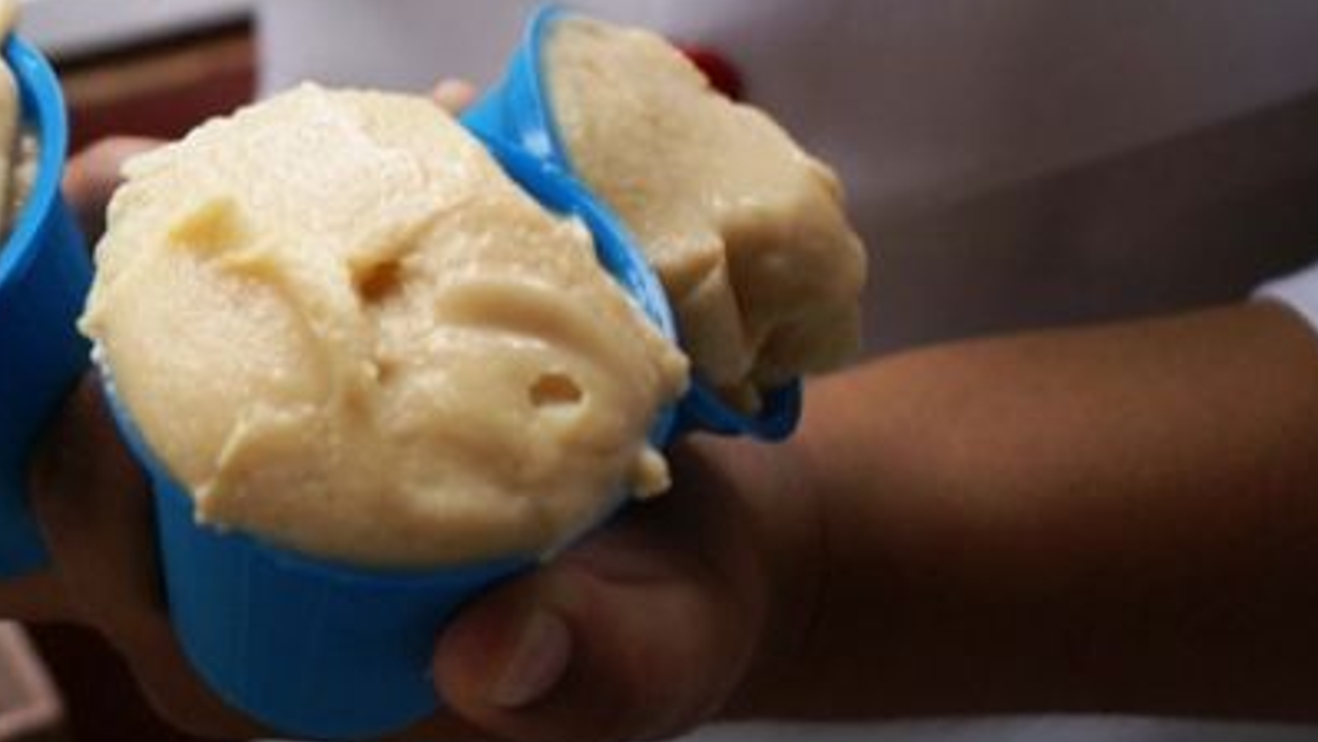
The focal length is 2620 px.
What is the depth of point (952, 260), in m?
0.414
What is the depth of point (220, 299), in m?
0.307
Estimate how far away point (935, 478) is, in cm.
36.5
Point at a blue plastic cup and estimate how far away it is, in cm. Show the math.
Position in the image: (349, 611)
Opposite edges: (230, 697), (627, 240)
Size in the image = √((627 − 230)² + (697 − 240)²) = 605 px
Real size ≈ 7.3 cm
Distance = focal length × real size / size in the image = 2620 × 7.3 / 605 = 31.6 cm
